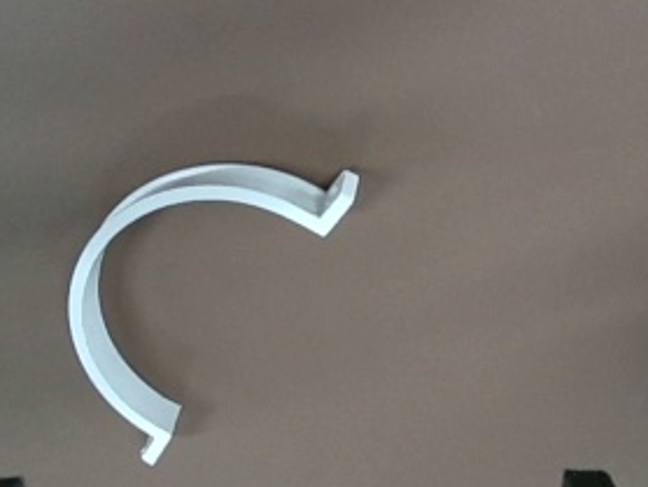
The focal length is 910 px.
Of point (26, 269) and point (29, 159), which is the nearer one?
point (29, 159)

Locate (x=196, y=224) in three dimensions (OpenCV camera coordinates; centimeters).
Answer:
(-6.3, -1.0, 45.4)

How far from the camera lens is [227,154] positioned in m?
0.43

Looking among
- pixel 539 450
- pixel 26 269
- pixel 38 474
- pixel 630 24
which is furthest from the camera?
pixel 38 474

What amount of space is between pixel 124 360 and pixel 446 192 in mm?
198

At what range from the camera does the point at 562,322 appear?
1.524 feet

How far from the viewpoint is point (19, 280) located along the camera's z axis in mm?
478

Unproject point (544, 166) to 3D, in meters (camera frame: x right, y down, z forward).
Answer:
(0.104, -0.037, 0.423)

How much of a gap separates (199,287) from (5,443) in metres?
0.16

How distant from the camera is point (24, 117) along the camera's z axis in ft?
1.42

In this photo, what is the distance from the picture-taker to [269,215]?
44.8cm

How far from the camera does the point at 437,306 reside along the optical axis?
466mm

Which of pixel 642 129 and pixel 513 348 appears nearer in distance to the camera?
pixel 642 129

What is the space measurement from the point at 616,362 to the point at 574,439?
54 millimetres

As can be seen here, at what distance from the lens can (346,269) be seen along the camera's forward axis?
45.9 cm

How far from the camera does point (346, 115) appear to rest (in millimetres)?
419

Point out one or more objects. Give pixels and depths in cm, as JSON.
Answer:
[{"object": "white curved clip", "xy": [87, 311], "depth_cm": 46.9}]

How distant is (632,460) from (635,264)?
125mm
